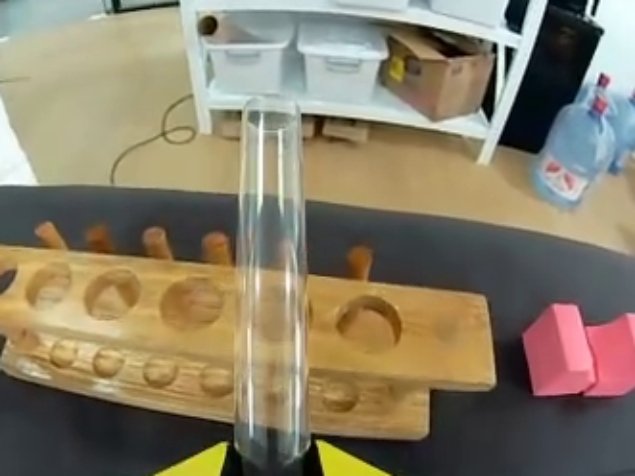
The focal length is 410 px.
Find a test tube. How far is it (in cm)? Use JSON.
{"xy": [273, 292], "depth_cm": 10.3}
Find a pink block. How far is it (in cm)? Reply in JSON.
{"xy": [559, 350], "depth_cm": 18.2}
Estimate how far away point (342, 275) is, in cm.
24.3
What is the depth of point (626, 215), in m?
1.36
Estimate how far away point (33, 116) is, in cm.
172.9
